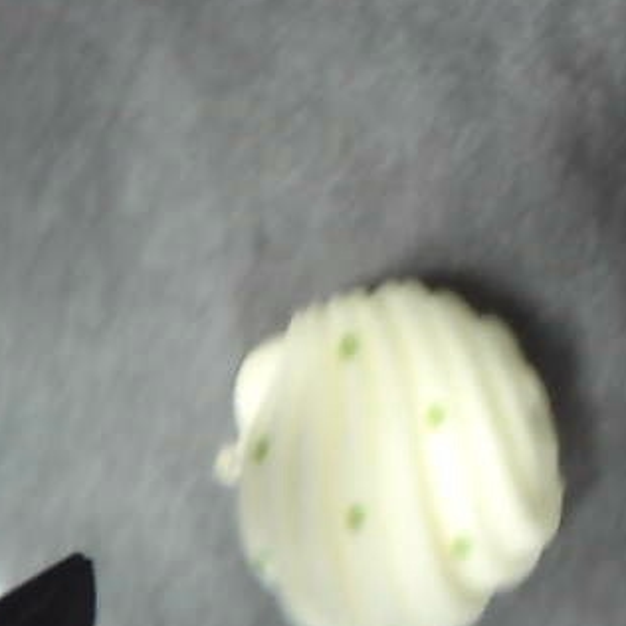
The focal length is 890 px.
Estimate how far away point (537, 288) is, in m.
0.154
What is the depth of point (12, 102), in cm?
16.2
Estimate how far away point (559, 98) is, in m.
0.151
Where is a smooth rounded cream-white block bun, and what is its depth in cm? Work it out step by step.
Position in the image: (391, 458)
Opposite edges: (298, 316), (482, 611)
Span in the image = sqrt((482 - 298)^2 + (611 - 316)^2) = 348 px
Physical span ≈ 5.5 cm
Distance = focal length * physical span / span in the image = 890 * 5.5 / 348 = 14.1 cm
